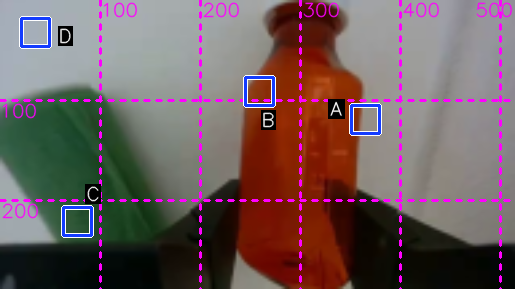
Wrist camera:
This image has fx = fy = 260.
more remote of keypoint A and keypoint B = Keypoint A.
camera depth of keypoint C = 105 mm.
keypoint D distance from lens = 124 mm.
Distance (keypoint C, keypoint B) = 91 mm.
